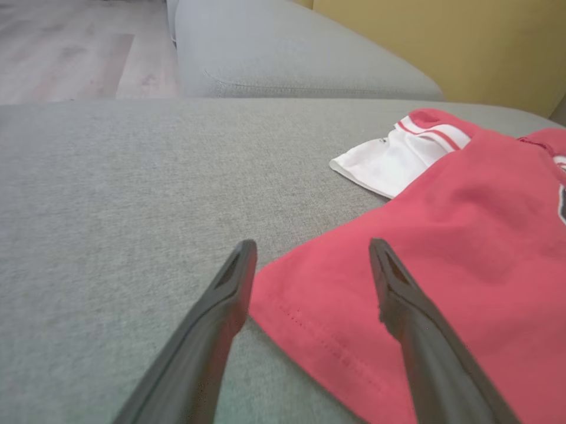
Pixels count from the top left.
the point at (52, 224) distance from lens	16.4 cm
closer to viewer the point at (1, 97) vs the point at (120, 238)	the point at (120, 238)
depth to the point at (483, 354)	11.2 cm
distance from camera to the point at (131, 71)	143.8 cm
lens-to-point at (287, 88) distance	52.0 cm
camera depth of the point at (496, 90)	61.2 cm
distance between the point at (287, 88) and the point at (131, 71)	124.8 cm
